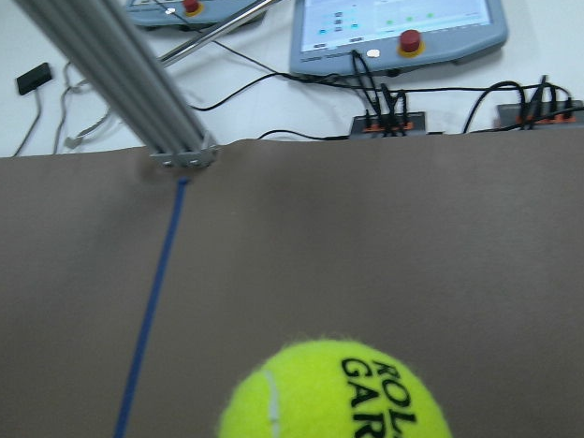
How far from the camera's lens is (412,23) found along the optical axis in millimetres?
616

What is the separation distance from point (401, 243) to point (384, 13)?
424 mm

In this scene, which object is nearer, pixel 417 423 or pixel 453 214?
pixel 417 423

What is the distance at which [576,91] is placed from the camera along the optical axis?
0.521 metres

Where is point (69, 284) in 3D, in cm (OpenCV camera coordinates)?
(-23.1, 6.8, 44.8)

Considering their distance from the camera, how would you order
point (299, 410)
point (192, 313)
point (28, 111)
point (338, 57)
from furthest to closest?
point (28, 111) → point (338, 57) → point (192, 313) → point (299, 410)

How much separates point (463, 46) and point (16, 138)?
2.432 feet

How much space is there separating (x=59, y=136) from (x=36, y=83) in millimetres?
171

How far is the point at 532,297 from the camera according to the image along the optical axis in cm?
33.0

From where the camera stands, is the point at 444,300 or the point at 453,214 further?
the point at 453,214

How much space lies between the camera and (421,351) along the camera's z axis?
1.086ft

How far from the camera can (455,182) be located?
39.2 centimetres

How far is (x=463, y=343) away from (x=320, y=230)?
15.3 centimetres

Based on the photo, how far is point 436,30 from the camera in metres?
0.591

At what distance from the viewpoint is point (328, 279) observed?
0.378 meters

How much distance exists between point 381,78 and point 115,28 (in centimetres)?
37.9

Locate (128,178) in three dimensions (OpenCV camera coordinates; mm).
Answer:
(-189, -47, 499)

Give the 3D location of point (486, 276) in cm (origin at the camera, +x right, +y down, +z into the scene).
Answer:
(15.5, 4.6, 34.6)

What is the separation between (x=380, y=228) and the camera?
0.389 metres

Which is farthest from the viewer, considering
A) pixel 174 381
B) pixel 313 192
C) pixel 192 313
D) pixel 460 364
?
pixel 313 192

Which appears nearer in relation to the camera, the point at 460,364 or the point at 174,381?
the point at 460,364

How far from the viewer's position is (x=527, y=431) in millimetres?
290

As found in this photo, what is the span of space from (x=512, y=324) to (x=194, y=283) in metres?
0.273
